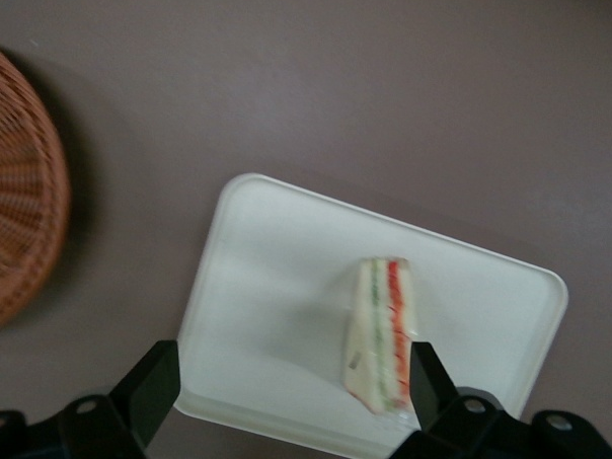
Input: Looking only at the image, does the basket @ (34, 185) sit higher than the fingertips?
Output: Yes
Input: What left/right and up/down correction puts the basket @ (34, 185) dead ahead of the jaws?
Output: Left by 26.1 centimetres, up by 5.1 centimetres
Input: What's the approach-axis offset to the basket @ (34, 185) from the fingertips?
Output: 21.6 centimetres
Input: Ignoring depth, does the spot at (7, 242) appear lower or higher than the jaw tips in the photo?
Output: Higher
